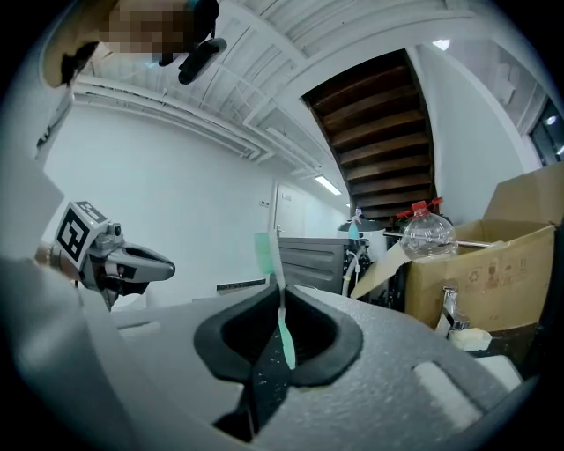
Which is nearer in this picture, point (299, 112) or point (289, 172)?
point (299, 112)

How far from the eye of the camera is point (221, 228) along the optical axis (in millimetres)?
1822

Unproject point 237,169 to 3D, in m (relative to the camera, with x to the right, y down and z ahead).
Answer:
(-0.743, -0.855, 2.032)

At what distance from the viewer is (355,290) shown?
45.4 centimetres

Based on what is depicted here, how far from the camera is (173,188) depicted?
1391 mm

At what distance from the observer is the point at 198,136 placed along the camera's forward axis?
1.586 m

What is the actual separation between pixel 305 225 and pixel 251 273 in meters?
1.666

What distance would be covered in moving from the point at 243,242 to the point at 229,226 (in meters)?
0.342

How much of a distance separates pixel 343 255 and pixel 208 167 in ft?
6.604

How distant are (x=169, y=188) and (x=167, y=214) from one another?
1.113 ft

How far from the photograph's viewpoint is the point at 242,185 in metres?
2.092

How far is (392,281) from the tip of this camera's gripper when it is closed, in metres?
1.627

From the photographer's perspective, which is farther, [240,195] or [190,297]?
[240,195]

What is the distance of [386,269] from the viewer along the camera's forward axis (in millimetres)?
385

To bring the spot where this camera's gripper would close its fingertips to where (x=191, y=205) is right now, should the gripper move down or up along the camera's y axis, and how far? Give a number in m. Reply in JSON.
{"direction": "up", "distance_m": 0.265}

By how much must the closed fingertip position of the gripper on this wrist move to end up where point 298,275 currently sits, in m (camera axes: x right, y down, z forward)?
(0.094, 0.249, 0.607)

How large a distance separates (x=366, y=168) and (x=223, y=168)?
6.779 ft

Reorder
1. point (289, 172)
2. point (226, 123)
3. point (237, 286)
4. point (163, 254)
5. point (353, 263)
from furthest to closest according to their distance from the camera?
point (289, 172) → point (237, 286) → point (226, 123) → point (163, 254) → point (353, 263)

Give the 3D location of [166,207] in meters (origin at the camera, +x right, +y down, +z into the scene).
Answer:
(-1.443, -0.177, 1.342)

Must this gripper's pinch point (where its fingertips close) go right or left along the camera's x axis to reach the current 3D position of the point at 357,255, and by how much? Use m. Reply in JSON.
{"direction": "right", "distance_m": 0.373}

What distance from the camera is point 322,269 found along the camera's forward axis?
623mm

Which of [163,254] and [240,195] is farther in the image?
[240,195]

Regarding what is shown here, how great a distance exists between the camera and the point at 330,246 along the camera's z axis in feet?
2.025

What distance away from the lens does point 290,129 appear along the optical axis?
1852mm

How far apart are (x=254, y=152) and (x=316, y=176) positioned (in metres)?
1.385

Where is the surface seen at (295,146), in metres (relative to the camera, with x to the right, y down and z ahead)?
(0.197, -1.156, 1.880)

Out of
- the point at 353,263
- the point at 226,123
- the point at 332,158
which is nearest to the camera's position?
the point at 353,263
